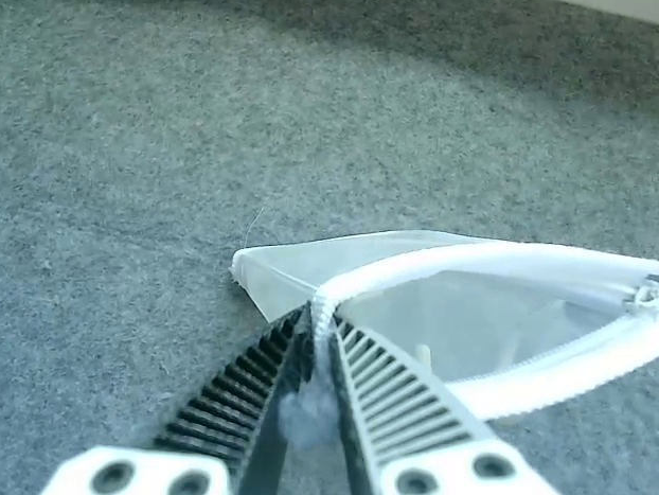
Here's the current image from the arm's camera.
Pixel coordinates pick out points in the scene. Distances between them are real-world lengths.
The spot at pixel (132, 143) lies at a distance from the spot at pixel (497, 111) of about 304 mm.
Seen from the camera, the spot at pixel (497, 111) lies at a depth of 419 mm.
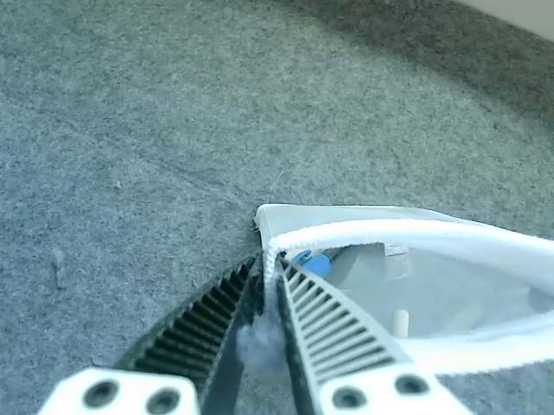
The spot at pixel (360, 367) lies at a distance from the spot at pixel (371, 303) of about 225 mm.
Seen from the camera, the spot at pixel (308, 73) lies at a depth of 386 mm.
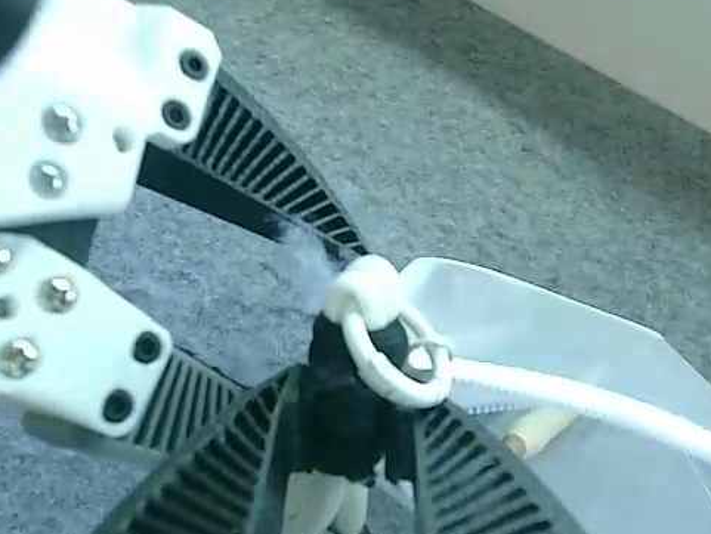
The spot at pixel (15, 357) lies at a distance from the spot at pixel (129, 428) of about 24 mm.
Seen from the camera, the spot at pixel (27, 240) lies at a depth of 103 mm.
